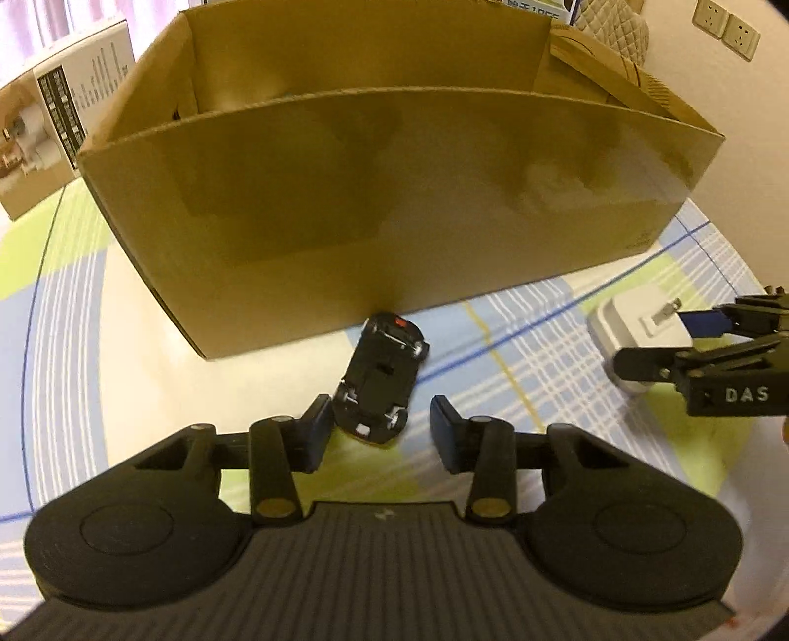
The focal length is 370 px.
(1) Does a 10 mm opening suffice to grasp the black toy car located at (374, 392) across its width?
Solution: No.
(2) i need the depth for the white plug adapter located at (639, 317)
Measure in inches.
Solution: Approx. 7.0 in.
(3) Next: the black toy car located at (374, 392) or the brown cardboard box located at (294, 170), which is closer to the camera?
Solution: The brown cardboard box.
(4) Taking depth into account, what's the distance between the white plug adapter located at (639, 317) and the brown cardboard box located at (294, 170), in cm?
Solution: Approx. 19.8 cm.
